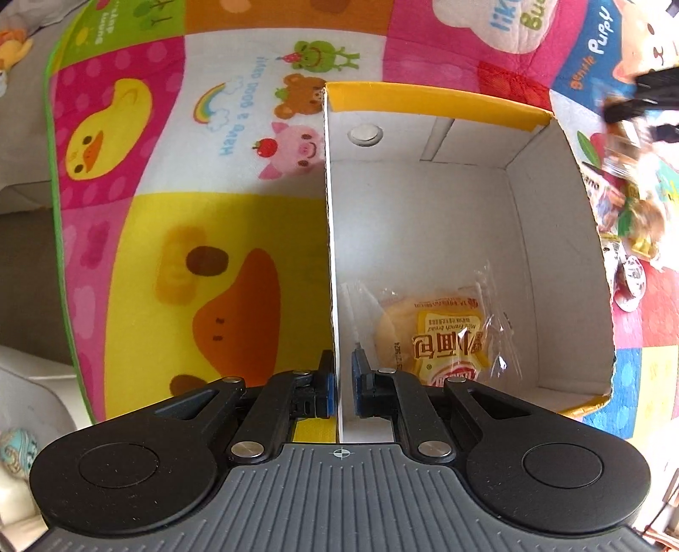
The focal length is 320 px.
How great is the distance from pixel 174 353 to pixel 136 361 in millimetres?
36

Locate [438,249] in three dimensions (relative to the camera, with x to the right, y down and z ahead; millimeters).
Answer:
(60, -19, 201)

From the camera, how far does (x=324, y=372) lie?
0.359 ft

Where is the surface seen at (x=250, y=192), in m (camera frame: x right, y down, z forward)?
(-0.068, -0.062, 0.218)

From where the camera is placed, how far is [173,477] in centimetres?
4.7

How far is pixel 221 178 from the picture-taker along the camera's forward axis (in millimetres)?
220

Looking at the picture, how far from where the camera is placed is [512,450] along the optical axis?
55 mm

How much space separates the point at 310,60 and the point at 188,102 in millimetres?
122

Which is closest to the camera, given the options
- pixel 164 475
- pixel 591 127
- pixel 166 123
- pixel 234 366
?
pixel 164 475

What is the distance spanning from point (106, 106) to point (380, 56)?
30.1 centimetres

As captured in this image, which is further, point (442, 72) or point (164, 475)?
point (442, 72)

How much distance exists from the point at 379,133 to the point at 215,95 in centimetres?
17.0

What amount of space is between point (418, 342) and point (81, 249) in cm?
28.7

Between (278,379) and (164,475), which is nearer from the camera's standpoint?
(164,475)

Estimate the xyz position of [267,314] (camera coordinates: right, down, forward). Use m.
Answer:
(-0.049, 0.022, 0.200)

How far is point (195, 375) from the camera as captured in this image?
187 millimetres

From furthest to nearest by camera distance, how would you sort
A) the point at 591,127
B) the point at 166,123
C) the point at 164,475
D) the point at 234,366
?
the point at 591,127 → the point at 166,123 → the point at 234,366 → the point at 164,475

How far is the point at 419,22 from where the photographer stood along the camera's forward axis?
0.226 meters

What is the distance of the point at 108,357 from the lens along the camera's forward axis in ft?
0.624

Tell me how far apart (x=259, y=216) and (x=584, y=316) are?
223mm

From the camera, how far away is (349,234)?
20.2cm

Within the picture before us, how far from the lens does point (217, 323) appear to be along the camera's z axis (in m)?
0.196

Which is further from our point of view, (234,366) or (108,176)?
(108,176)
